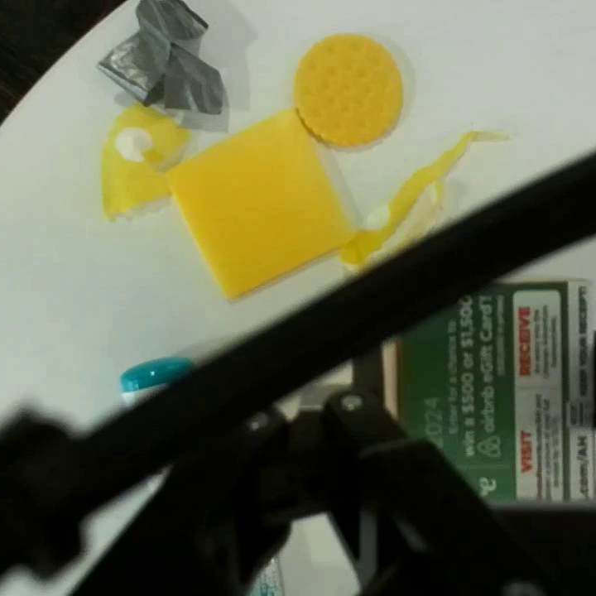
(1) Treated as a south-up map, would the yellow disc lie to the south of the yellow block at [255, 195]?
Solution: yes
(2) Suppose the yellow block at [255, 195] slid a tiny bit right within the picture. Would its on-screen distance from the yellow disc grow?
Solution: no
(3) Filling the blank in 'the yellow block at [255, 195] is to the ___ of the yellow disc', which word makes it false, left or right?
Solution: right
